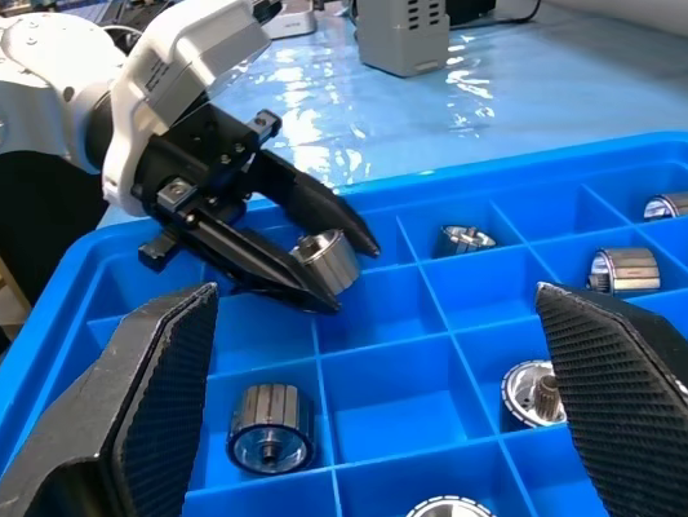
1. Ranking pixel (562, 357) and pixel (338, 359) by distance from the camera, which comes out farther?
pixel (338, 359)
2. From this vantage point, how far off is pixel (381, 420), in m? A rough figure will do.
0.21
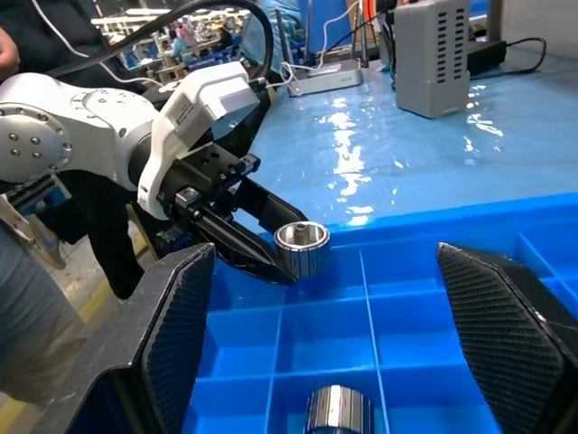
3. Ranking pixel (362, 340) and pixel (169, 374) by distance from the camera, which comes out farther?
pixel (362, 340)
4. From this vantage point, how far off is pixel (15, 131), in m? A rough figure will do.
0.24
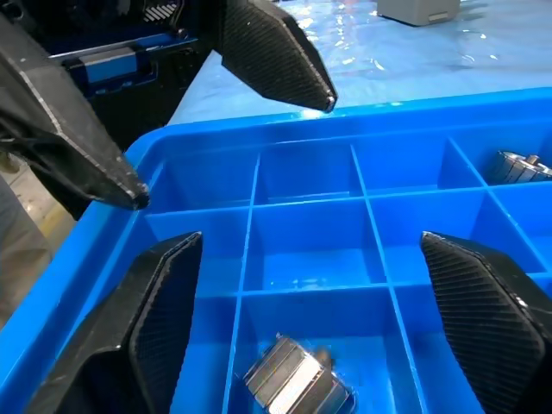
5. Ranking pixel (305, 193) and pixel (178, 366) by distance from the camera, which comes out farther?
pixel (305, 193)
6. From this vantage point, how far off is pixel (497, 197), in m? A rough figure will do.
0.15
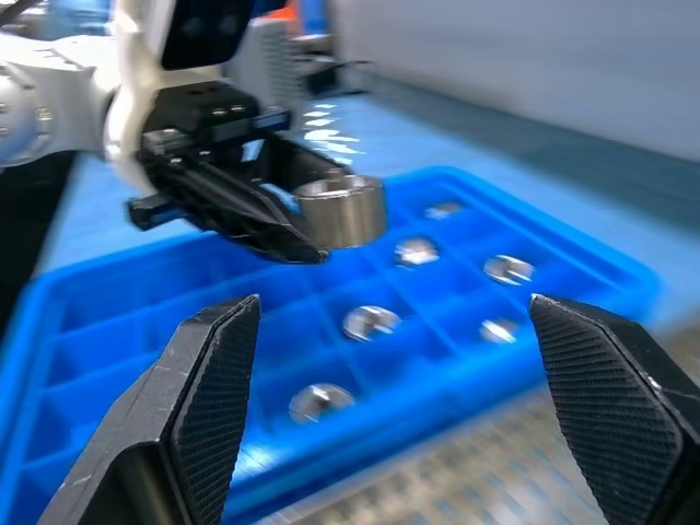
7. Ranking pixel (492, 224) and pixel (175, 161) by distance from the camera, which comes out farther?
pixel (492, 224)
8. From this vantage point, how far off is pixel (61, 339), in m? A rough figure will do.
0.26
